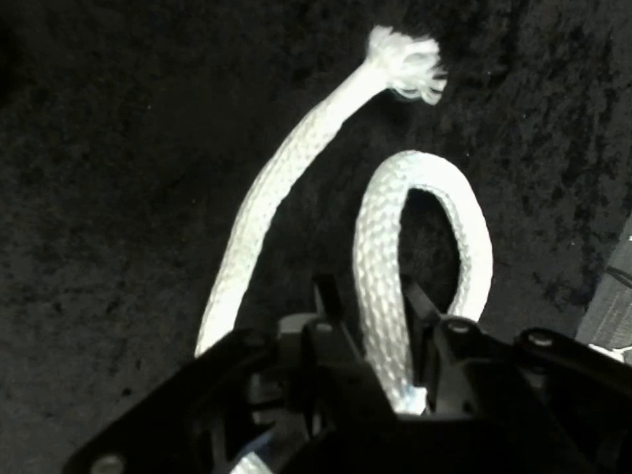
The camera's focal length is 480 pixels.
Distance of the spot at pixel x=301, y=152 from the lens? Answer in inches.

7.8 in.

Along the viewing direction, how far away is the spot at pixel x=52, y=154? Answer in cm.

17.5 cm.

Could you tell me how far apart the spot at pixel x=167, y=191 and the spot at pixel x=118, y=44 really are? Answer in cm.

5.7 cm.

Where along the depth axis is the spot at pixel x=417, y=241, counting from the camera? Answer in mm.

230 mm.

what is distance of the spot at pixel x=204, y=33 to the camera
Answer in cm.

18.3 cm.

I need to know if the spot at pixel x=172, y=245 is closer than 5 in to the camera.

Nope.

